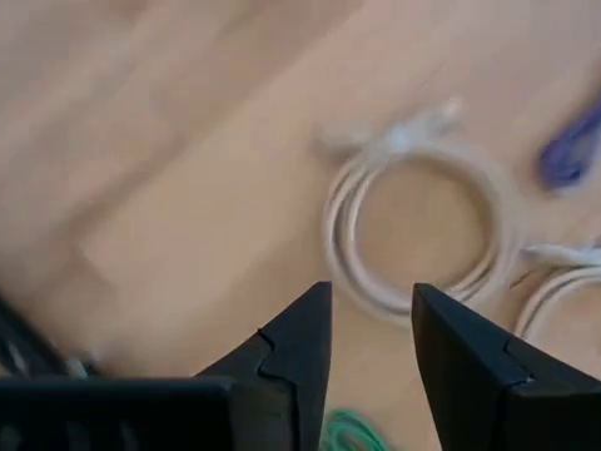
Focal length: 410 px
Prompt: what depth is pixel x=110, y=97 at
Response: 0.290m

Prompt: What's the z-distance of pixel x=403, y=64 from the camera?
Response: 0.293m

Prompt: What is the distance between the camera and pixel x=298, y=223?
Response: 0.292m

Prompt: What's the spatial distance between pixel x=169, y=89 and pixel x=403, y=64?
Response: 0.169m

Prompt: Please report the distance between the lens and pixel x=213, y=298.
Response: 0.292m

Prompt: Say the depth of pixel x=376, y=80.
Response: 0.293m

Prompt: In this picture, how far from the camera is pixel x=169, y=89?
Response: 0.291m

Prompt: Not the pixel distance, the real one: how far is pixel x=376, y=80 from pixel x=213, y=298?
Response: 0.196m

